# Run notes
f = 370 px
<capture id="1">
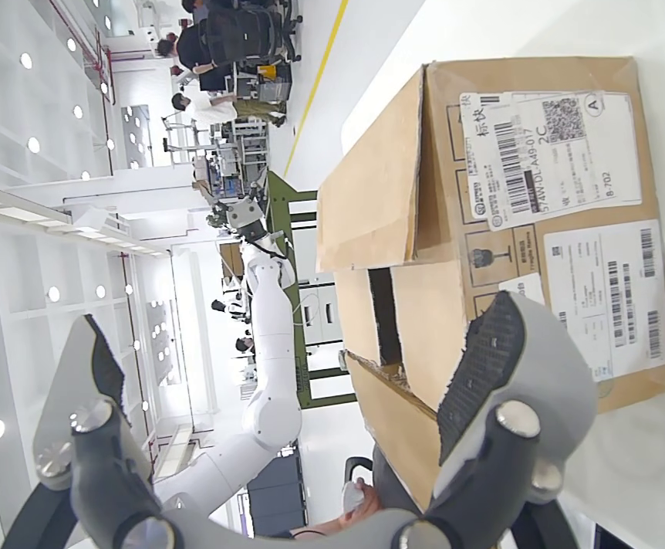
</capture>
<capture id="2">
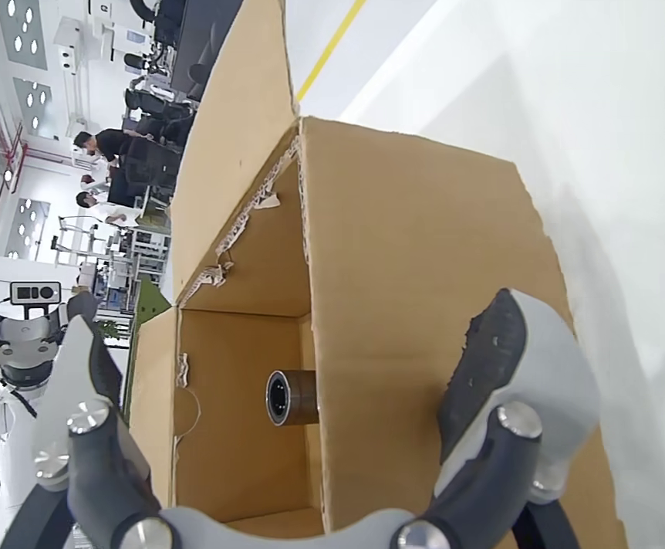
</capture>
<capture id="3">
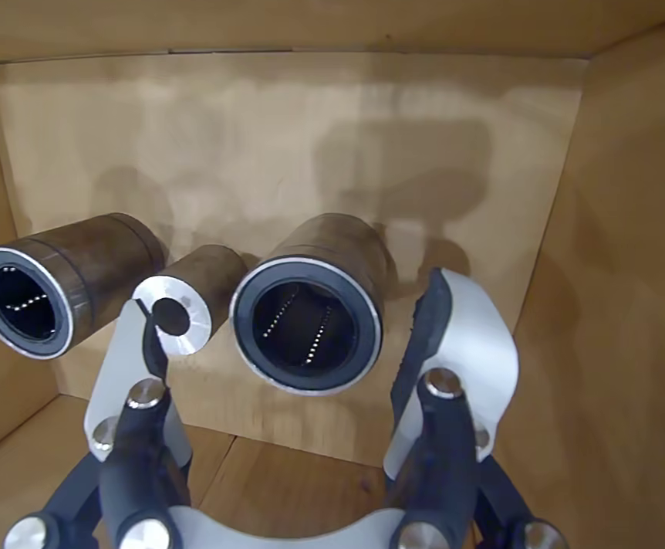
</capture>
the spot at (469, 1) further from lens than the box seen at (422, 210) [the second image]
Yes.
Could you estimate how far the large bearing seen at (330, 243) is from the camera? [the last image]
Roughly 12.5cm.
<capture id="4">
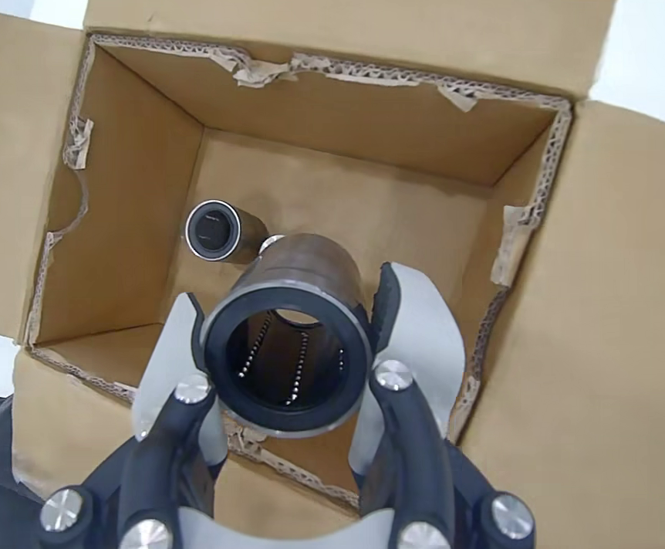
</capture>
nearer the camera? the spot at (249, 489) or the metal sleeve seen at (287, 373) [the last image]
The nearer one is the metal sleeve seen at (287, 373).
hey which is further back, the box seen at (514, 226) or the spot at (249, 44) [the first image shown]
The farther one is the spot at (249, 44).
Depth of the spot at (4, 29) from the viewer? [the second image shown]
508.4cm or so.
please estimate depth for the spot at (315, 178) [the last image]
Maybe 35.6cm.
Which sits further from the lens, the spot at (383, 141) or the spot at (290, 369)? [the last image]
It's the spot at (383, 141).
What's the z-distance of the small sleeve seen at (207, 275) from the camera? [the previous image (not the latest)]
Approximately 15.7cm.
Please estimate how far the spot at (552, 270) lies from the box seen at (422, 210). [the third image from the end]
roughly 7.9cm
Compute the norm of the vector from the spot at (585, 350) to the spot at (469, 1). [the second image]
Somewhere around 27.5cm.
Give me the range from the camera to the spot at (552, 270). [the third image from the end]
Estimated at 18.5cm.
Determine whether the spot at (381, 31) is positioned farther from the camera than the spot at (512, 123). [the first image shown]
Yes.
